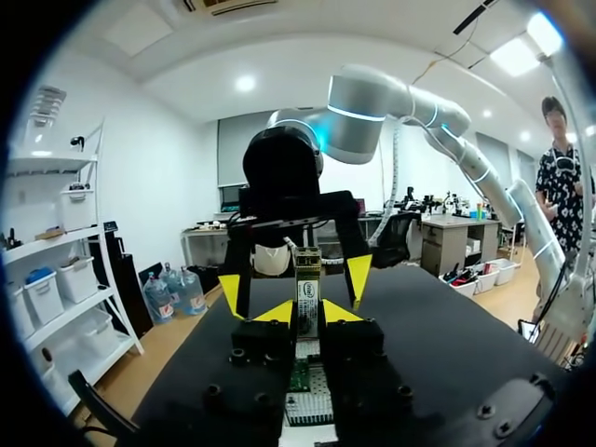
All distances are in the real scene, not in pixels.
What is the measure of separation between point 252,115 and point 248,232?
341.7 cm

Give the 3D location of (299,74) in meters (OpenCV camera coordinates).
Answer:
(-0.094, -1.844, 1.837)

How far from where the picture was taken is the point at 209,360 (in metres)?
0.264

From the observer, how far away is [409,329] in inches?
12.76

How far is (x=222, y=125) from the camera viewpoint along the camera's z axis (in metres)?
2.954

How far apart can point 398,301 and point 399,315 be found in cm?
6.7

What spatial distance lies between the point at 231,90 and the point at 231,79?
0.895ft

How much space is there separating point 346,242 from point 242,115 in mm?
3555

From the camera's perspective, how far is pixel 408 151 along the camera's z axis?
107.82 inches

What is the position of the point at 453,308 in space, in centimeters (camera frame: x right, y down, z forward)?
(35.5, 19.6, 34.5)

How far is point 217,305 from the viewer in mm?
474

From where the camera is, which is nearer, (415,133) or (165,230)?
(165,230)

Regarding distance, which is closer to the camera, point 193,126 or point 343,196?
point 343,196

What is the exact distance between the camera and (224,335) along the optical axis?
0.346 m

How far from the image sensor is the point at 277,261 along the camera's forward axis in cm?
177.5

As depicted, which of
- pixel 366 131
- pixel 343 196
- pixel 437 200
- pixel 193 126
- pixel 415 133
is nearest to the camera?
pixel 343 196

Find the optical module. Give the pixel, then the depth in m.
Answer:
(307, 291), 0.102 m

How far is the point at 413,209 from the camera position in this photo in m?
1.916
